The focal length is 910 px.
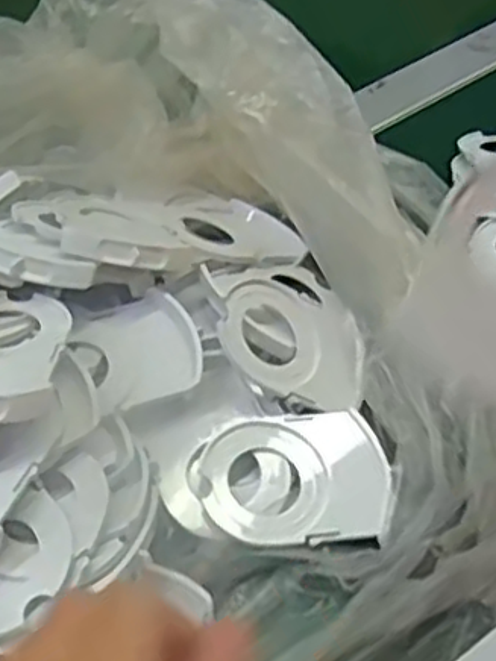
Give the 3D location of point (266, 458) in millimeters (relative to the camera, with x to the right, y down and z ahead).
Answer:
(7, 53, 383)

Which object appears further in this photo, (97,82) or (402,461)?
(97,82)

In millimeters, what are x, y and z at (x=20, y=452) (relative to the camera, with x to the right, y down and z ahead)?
(-86, 46, 347)

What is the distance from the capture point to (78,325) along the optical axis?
40.0 centimetres

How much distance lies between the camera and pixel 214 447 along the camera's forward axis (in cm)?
37.8

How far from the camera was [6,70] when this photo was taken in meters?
0.439

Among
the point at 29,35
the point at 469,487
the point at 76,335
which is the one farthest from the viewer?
the point at 29,35

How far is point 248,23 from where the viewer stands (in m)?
0.421

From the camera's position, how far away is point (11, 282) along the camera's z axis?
15.16 inches

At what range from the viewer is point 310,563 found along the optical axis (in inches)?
14.08

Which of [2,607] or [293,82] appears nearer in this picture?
[2,607]

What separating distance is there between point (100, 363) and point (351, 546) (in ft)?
0.415

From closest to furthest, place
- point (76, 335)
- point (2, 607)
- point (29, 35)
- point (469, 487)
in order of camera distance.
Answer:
point (2, 607)
point (469, 487)
point (76, 335)
point (29, 35)

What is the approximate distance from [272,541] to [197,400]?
0.068 m

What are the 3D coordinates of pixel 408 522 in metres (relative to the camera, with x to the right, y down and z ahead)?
(0.063, 0.075, 0.367)

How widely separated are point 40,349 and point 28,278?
0.046 m

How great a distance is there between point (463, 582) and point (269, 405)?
0.106 meters

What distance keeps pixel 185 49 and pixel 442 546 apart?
0.777 feet

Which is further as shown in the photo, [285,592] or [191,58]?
[191,58]

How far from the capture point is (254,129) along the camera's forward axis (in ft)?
1.304

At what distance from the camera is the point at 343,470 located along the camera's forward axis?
379mm

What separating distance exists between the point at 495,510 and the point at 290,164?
0.543ft

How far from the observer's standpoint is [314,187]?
0.398 m
